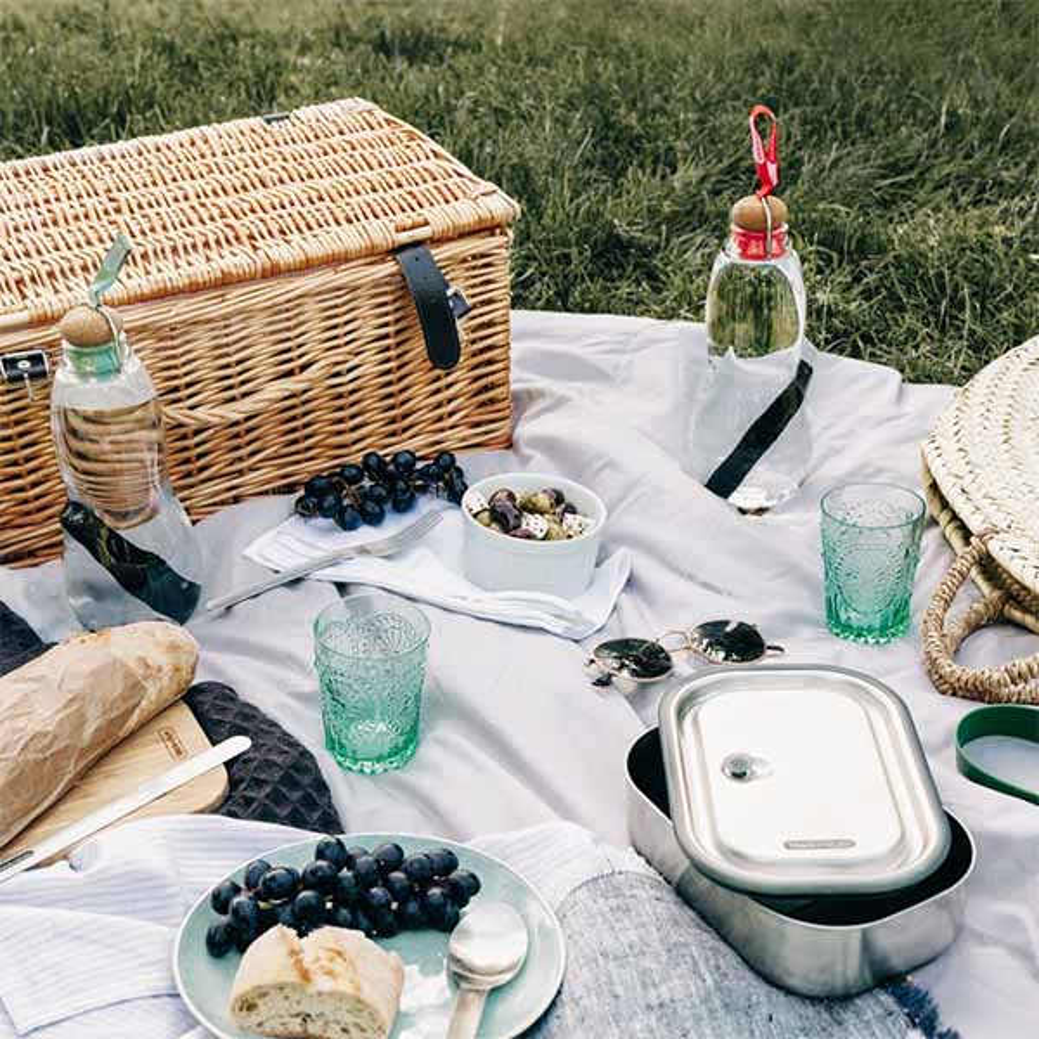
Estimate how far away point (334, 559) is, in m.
1.880
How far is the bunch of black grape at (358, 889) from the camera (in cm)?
128.9
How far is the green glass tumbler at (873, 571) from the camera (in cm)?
174.5
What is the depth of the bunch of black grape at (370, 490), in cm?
198.1
